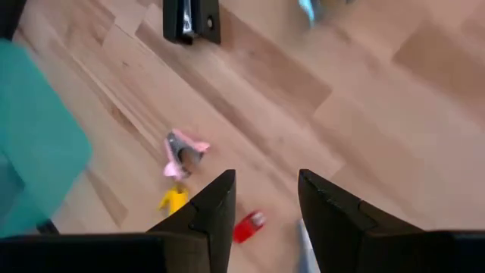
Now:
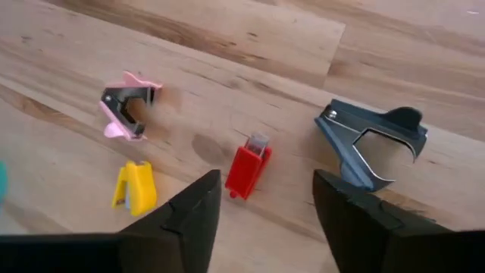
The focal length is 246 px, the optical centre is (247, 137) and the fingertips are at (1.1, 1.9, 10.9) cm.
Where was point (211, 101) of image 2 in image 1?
[238, 171]
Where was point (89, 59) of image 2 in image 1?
[163, 100]
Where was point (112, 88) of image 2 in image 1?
[176, 136]
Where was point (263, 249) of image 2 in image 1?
out of view
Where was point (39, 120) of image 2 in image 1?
[120, 126]
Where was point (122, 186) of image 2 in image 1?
[166, 201]
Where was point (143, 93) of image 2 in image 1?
[195, 152]
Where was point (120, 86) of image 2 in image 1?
[181, 137]
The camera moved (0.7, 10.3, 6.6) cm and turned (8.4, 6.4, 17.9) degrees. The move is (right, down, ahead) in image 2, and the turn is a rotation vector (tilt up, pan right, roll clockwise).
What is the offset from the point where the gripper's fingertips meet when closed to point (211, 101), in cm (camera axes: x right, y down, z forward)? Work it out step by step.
In image 1: (238, 171)
Lens distortion: small
Without the rotation = (238, 171) rotated by (-8.4, -6.4, -17.9) degrees = (227, 214)
Disparity in y = 214 - 101 = 113 px
Pixels from centre = 214 - 137 = 77 px
Depth = (focal length * move down - pixels from centre * move ahead) / disparity = (246 * 10.3 - 77 * 6.6) / 113 = (2533.8 - 508.2) / 113 = 2025.6 / 113 = 17.9 cm
Right of the camera = (x - centre x) * depth / focal length = (211 - 247) * 17.9 / 246 = -2.6 cm
Down from the camera = (y - centre y) * depth / focal length = (101 - 137) * 17.9 / 246 = -2.6 cm
Offset = (right, down, depth) - fingertips = (-2.6, -2.6, 17.9) - (1.1, 1.9, 10.9) = (-3.7, -4.5, 7.0) cm
Between the fingers? no
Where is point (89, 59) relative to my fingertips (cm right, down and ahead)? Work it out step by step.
In image 1: (163, 100)
Lens distortion: small
Without the rotation = (163, 100) rotated by (-8.4, -6.4, -17.9) degrees = (130, 168)
Disparity in y = 168 - 59 = 109 px
Pixels from centre = 168 - 137 = 31 px
Depth = (focal length * move down - pixels from centre * move ahead) / disparity = (246 * 10.3 - 31 * 6.6) / 109 = (2533.8 - 204.6) / 109 = 2329.2 / 109 = 21.4 cm
Right of the camera ≈ -14.0 cm
Down from the camera ≈ -6.8 cm
Offset = (right, down, depth) - fingertips = (-14.0, -6.8, 21.4) - (1.1, 1.9, 10.9) = (-15.1, -8.7, 10.5) cm
Between the fingers? no
